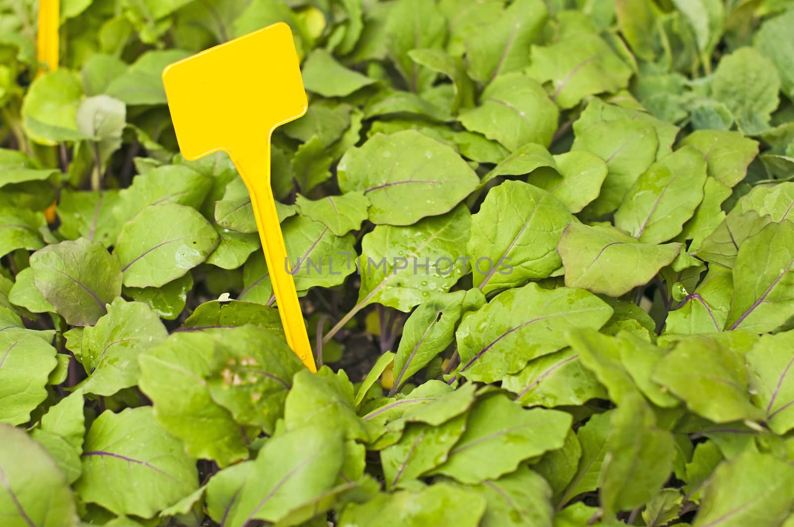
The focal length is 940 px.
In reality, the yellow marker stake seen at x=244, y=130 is 2.0 in wide.
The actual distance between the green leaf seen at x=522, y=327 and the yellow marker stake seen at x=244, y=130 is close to 5.3 in.
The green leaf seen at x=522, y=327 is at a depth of 14.5 in.
